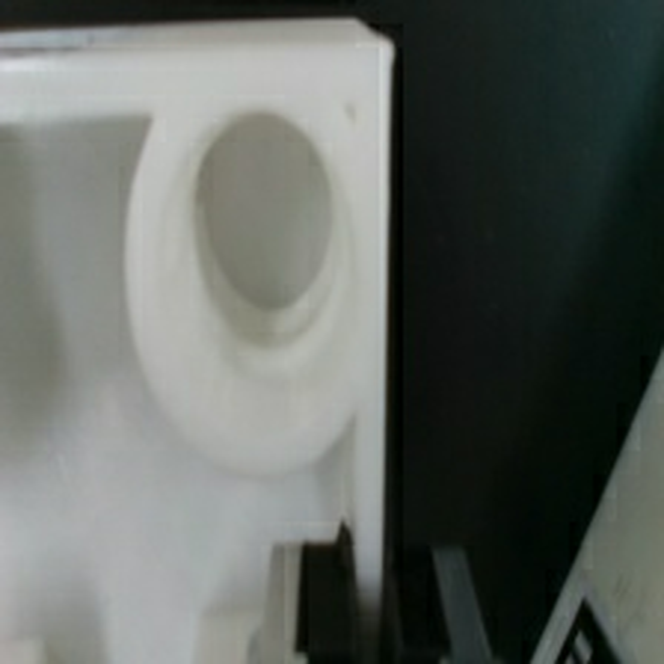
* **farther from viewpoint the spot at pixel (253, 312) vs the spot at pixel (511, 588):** the spot at pixel (511, 588)
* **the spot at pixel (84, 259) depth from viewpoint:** 4.1 inches
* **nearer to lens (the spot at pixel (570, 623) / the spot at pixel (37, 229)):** the spot at pixel (37, 229)
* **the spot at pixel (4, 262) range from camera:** 4.0 inches
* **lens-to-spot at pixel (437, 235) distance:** 4.2 inches
